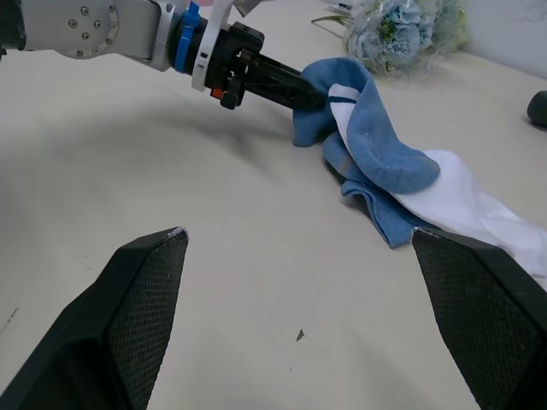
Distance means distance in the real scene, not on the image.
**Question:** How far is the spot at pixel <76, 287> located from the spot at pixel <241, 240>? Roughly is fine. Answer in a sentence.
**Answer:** Measured point to point, the spot at pixel <76, 287> and the spot at pixel <241, 240> are 10 centimetres apart.

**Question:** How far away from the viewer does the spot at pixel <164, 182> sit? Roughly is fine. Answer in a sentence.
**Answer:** The z-distance from the camera to the spot at pixel <164, 182> is 26 centimetres.

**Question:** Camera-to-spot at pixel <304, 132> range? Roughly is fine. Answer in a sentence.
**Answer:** From the lens, the spot at pixel <304, 132> is about 31 centimetres away.

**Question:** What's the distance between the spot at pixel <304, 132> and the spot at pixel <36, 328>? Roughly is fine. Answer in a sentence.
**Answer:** The actual distance between the spot at pixel <304, 132> and the spot at pixel <36, 328> is close to 25 centimetres.

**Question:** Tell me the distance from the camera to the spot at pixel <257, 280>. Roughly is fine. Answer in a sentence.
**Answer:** Measured from the camera, the spot at pixel <257, 280> is 20 centimetres away.

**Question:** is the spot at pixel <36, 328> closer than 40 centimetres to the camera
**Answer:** Yes.

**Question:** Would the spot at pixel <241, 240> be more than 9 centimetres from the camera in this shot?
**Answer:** Yes.

